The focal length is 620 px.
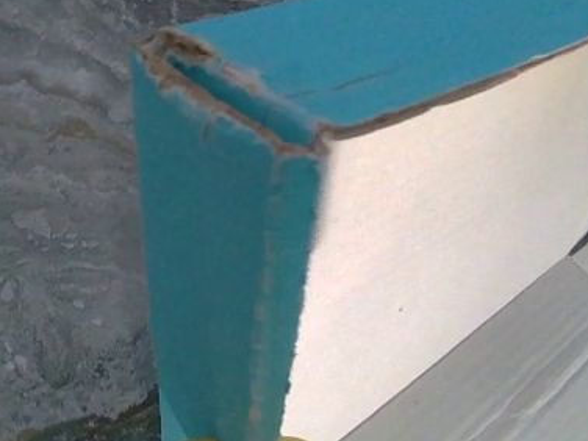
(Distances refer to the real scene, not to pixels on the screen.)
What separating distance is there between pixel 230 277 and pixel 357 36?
0.104ft

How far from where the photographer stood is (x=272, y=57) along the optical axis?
0.218 ft

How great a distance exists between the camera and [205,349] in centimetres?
8.1

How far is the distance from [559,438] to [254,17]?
19.9 centimetres

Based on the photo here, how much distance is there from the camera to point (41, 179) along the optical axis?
6.63 inches

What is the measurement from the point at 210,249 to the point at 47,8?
159mm

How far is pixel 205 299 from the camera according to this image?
7.6cm

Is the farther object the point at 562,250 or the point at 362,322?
the point at 562,250

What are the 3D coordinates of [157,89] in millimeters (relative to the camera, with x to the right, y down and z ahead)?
(-15, -14, 66)

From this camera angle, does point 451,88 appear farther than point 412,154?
No

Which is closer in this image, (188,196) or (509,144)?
(188,196)

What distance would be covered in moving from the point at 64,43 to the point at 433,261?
0.132m

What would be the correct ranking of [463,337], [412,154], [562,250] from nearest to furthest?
[412,154] < [463,337] < [562,250]

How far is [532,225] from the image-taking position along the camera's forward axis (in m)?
0.206

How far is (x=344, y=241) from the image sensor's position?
0.126 m

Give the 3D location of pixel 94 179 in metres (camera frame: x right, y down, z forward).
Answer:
(-0.059, -0.012, 0.176)

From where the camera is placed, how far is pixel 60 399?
14.6cm

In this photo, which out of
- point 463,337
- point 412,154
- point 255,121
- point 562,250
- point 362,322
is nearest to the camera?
point 255,121

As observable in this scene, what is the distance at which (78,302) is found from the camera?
0.520 feet

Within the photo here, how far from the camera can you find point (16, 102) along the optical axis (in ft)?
0.574

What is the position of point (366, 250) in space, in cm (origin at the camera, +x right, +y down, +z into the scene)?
(1.5, 0.7, 13.4)

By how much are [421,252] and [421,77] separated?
0.088 m

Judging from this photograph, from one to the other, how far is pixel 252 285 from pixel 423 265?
0.099 metres
